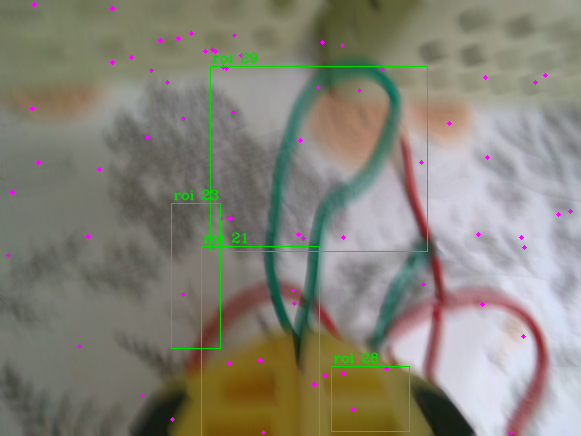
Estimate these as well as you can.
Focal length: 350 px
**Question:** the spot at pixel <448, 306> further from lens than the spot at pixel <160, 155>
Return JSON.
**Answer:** {"value": true}

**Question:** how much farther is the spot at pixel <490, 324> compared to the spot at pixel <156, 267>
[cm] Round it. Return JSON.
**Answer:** {"value_cm": 3}

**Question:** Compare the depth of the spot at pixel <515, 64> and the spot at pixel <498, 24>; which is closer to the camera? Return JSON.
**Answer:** {"value": "spot at pixel <498, 24>"}

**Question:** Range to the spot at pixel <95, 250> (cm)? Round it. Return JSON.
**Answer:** {"value_cm": 11}

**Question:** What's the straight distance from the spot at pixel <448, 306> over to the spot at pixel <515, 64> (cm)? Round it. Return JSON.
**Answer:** {"value_cm": 9}

